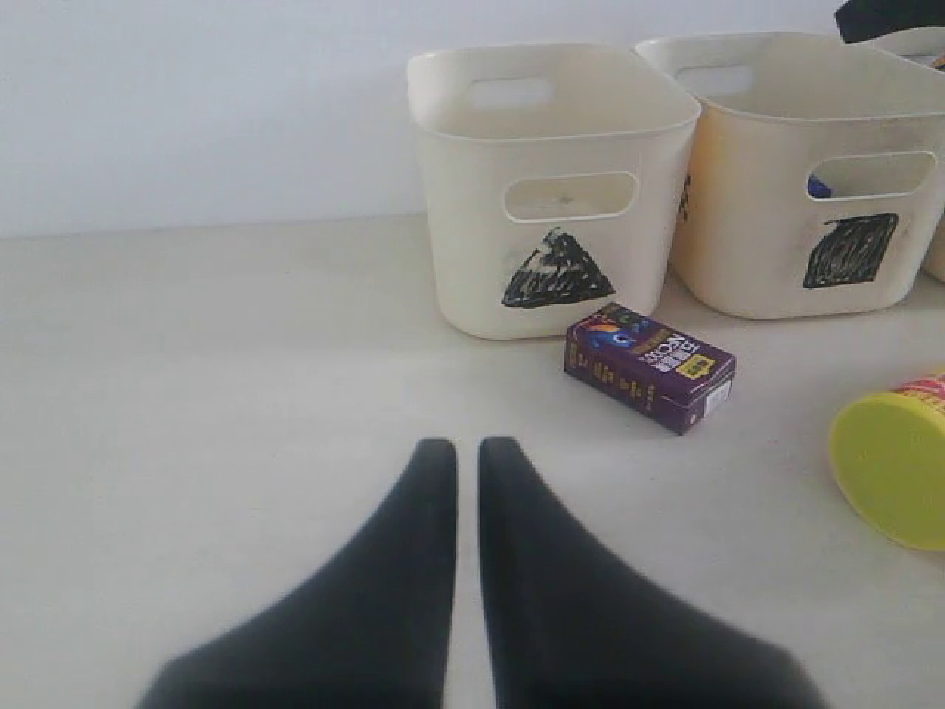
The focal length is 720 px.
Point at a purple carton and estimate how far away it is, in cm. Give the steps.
Position in the image: (665, 372)
Edges: (569, 332), (722, 402)
Size in pixels = √((722 − 569)² + (402 − 332)²) = 168 px
Actual size ≈ 9.4 cm
Distance = focal length × actual size ÷ size in pixels = 720 × 9.4 ÷ 168 = 40.3 cm
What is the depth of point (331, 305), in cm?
53.7
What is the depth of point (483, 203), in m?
0.421
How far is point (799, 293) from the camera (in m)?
0.479
